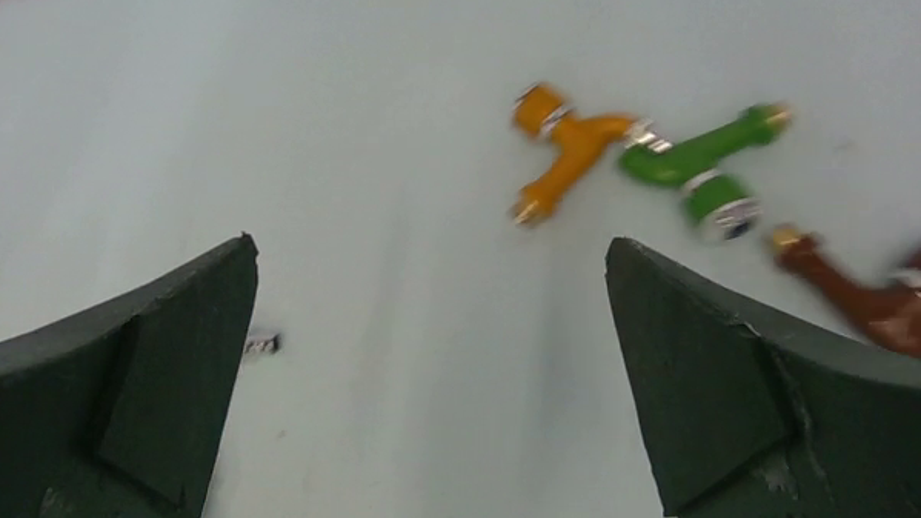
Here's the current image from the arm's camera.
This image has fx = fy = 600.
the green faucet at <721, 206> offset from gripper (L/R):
right by 166 mm
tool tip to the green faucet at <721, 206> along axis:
126 mm
